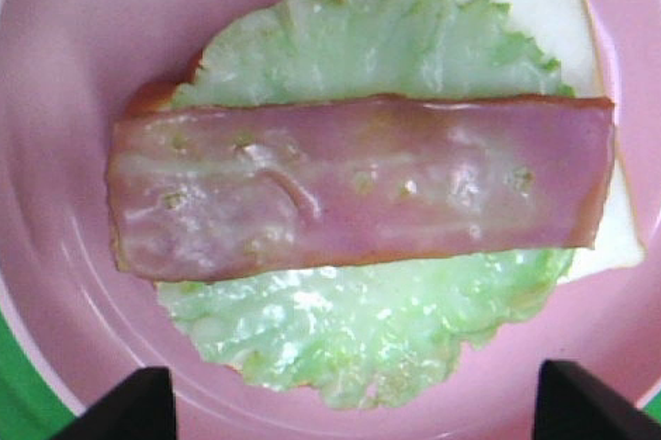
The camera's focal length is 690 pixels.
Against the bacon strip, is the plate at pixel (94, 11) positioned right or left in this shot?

left

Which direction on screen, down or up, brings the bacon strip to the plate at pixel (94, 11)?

up

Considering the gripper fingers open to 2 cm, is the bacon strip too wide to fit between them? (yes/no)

Yes

